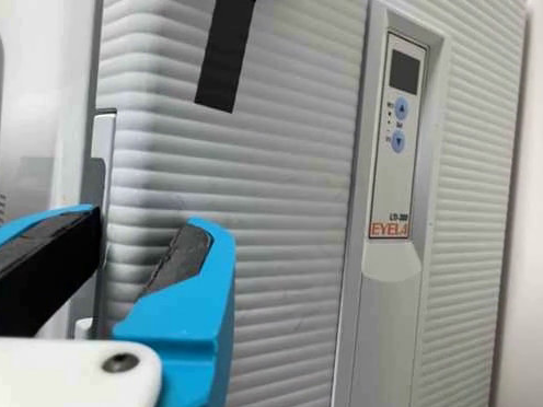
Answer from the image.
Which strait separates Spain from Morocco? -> The Strait of Gibraltar separates Spain from Morocco.
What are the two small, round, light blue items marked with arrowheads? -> They are arrow buttons for operating the appliance.
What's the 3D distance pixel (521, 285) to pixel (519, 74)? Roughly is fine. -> 138 millimeters.
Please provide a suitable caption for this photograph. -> A close view of a pale EYELA appliance with a ribbed front.
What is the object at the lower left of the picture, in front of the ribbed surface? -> It is a gripper with blue fingers and black pads.
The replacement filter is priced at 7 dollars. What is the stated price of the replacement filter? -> 7 dollars
